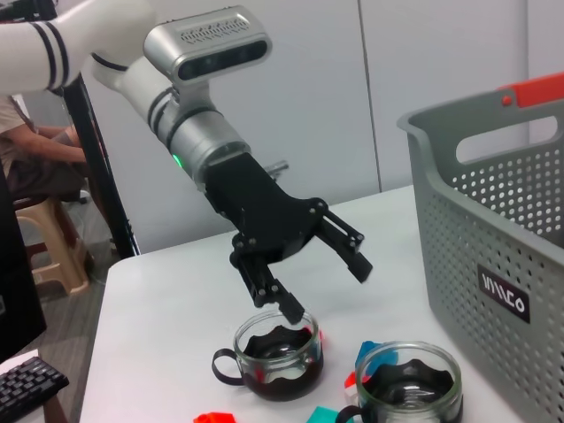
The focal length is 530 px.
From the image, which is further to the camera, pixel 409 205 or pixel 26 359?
pixel 26 359

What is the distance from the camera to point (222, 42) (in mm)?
404

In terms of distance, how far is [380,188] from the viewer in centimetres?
85.4

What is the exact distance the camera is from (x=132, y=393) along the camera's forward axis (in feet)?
1.652

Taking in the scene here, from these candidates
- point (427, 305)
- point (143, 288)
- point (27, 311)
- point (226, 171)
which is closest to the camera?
point (226, 171)

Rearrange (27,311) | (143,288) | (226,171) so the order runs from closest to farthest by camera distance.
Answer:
(226,171) → (143,288) → (27,311)

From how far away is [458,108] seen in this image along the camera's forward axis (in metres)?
0.500

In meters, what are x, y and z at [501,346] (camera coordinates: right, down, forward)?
(0.157, 0.097, 0.385)

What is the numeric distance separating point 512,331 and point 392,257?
11.02 inches

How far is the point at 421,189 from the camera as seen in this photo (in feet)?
1.482

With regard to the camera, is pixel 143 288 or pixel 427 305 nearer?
pixel 427 305

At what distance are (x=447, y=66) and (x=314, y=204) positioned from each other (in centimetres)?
45.4

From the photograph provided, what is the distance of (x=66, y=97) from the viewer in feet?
3.636

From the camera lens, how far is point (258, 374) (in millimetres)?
440

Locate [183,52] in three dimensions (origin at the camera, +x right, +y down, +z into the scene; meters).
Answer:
(-0.071, -0.115, 0.393)

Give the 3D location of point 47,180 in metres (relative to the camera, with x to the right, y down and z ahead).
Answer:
(-0.978, -0.131, 2.268)

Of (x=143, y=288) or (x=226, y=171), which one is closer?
(x=226, y=171)

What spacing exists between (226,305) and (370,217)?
259mm

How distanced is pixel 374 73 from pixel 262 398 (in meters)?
0.509

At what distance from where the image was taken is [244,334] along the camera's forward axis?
47.8cm

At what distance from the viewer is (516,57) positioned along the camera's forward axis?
80.6 cm

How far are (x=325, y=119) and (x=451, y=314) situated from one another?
0.415 meters

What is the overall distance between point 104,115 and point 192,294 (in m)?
0.287
